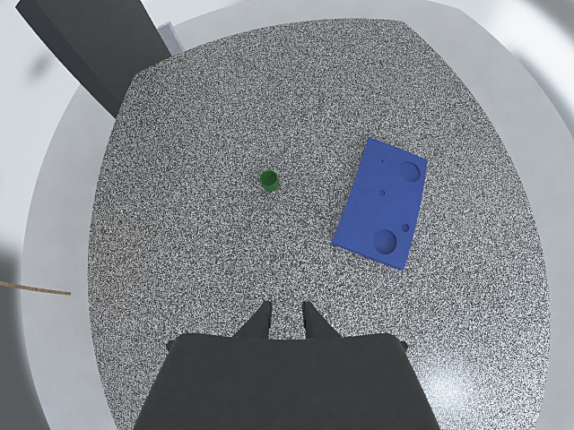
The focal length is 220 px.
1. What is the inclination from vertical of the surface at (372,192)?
Approximately 90 degrees
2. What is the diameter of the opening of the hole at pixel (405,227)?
Approximately 0.6 inches
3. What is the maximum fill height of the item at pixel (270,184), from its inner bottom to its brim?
Approximately 0.7 inches
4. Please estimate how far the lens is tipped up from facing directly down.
Approximately 19 degrees
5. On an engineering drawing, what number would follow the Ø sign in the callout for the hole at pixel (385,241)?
Approximately 1.6 inches
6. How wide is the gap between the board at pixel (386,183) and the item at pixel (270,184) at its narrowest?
Approximately 4.8 inches
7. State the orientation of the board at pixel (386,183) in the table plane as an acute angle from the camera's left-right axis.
Approximately 66 degrees
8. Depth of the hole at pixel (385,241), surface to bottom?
Approximately 0.4 inches
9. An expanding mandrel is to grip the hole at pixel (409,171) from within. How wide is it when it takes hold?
Approximately 1.7 inches
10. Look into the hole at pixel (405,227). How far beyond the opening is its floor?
Approximately 0.2 inches
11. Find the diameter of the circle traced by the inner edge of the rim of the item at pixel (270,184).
Approximately 1.2 inches
